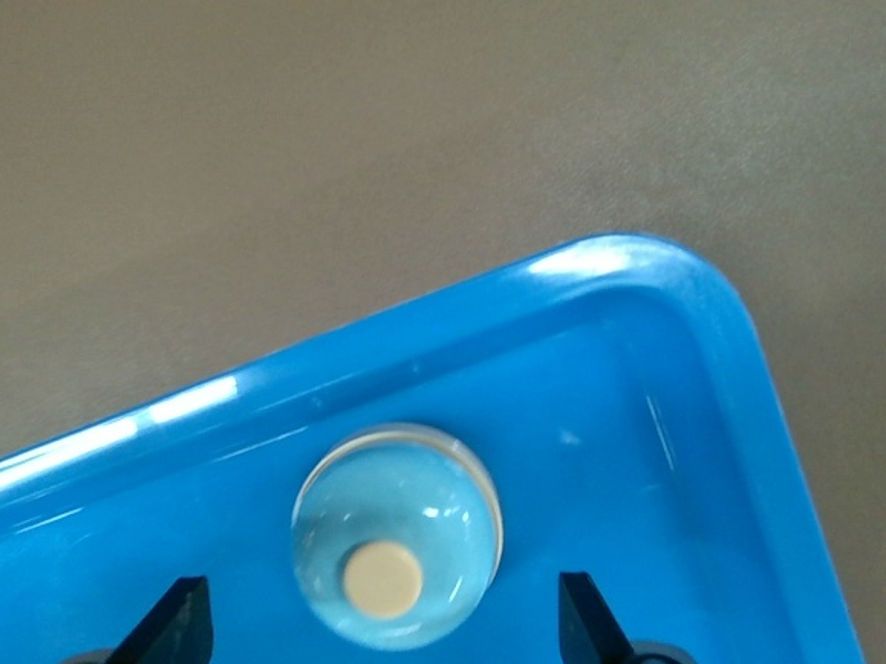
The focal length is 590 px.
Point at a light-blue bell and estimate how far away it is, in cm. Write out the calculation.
Location: (397, 536)
Edges: (397, 423), (397, 650)
Apparent span = 650 - 423 = 227 px
Actual span ≈ 6.4 cm
Depth = focal length × actual span / apparent span = 590 × 6.4 / 227 = 16.6 cm
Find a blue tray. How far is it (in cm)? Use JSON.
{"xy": [649, 260], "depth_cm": 14.9}
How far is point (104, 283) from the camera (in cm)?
19.2
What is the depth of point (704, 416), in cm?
16.0
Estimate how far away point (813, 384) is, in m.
0.180
